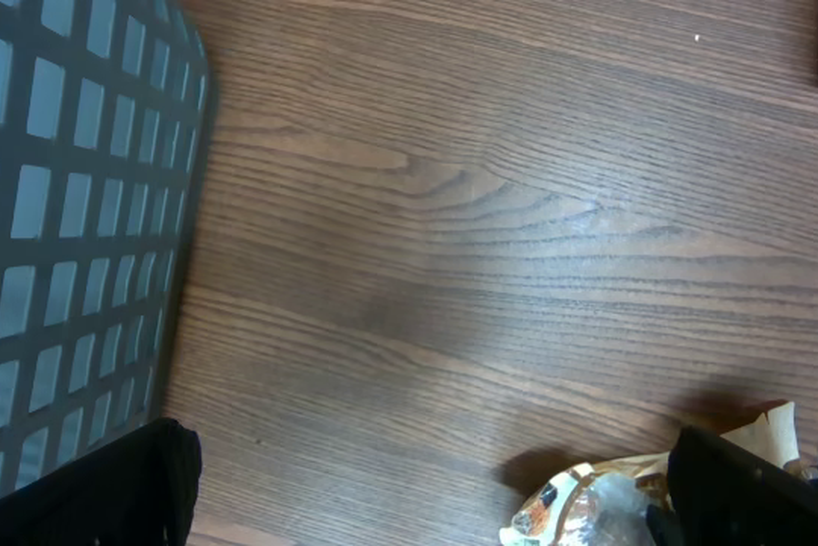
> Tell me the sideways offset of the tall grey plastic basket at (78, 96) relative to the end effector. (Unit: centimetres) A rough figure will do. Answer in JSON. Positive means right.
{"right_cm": -14}
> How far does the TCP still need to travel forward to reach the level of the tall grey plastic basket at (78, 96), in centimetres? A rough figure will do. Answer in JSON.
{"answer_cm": 13}
